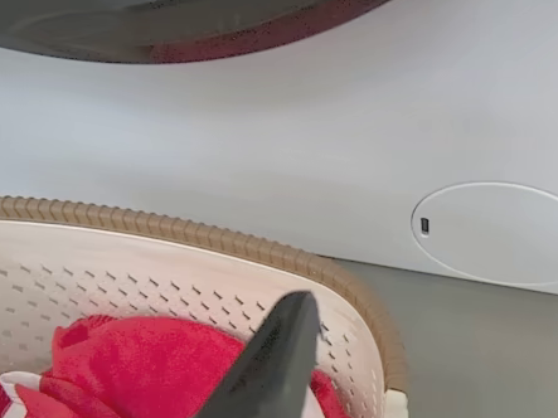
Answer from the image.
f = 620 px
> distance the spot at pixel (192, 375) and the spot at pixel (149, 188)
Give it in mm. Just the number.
129
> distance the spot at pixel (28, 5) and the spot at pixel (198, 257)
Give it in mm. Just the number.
134
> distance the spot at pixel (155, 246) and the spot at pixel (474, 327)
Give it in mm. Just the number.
206
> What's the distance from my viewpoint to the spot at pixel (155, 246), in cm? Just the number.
32.7
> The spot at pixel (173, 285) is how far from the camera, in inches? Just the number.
13.7
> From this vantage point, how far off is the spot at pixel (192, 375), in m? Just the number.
0.346
